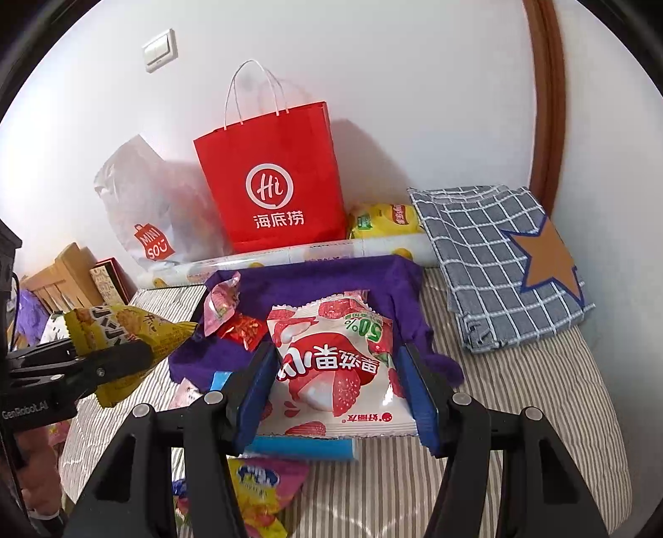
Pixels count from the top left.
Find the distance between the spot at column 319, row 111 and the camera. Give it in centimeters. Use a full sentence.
The range from the camera to the spot at column 319, row 111 is 31.5 centimeters.

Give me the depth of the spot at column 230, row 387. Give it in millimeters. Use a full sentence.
The spot at column 230, row 387 lies at roughly 79 millimeters from the camera.

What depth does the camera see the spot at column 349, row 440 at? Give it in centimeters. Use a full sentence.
From the lens, the spot at column 349, row 440 is about 18.1 centimeters away.

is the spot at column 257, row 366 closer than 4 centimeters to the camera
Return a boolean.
false

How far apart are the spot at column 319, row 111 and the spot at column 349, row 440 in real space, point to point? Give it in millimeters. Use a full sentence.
The Euclidean distance from the spot at column 319, row 111 to the spot at column 349, row 440 measures 391 millimeters.

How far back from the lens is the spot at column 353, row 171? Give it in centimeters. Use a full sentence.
Along the camera's viewing axis, the spot at column 353, row 171 is 50.0 centimeters out.

